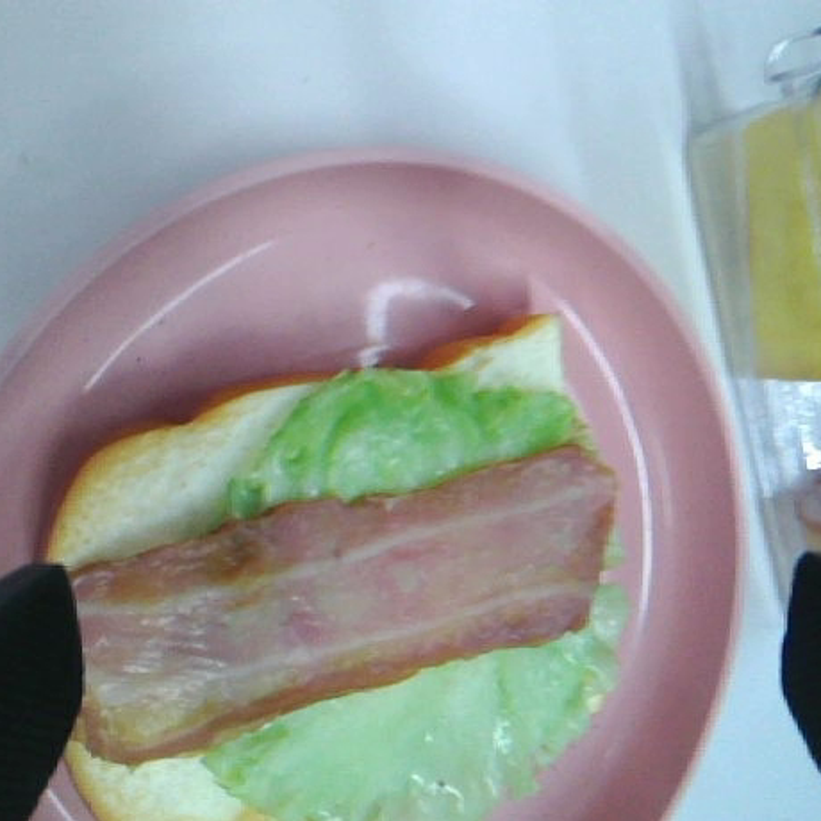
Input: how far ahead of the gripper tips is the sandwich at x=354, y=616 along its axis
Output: 6.7 cm
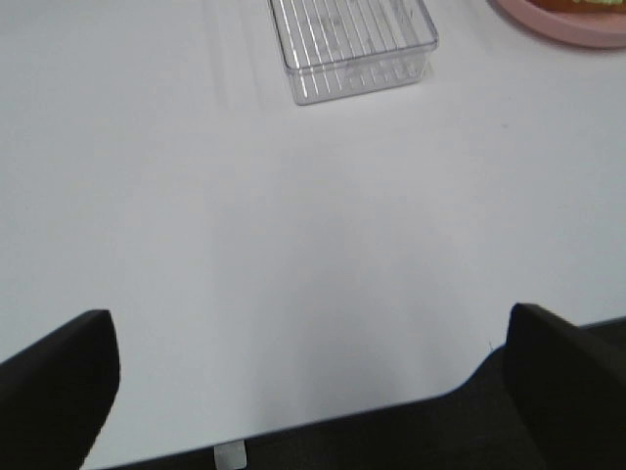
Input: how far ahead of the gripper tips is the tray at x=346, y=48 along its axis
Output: 39.5 cm
